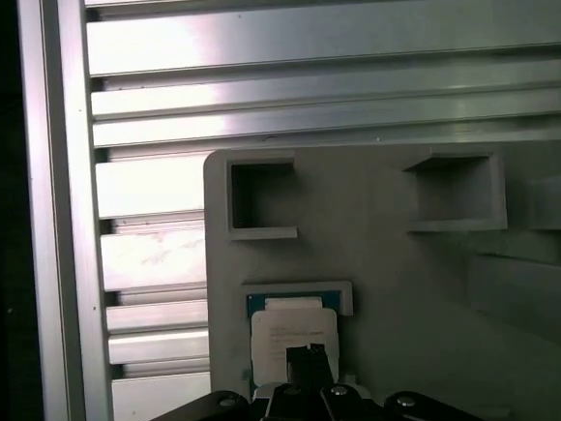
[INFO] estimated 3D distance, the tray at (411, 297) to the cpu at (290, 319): 68mm.
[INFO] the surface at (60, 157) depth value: 213mm.
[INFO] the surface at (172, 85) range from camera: 216mm.
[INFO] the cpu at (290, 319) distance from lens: 190mm.
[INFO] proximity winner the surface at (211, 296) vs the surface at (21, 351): The surface at (211, 296).
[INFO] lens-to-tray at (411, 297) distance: 206mm.
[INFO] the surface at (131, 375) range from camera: 211mm.
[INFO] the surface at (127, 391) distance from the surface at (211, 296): 71mm.
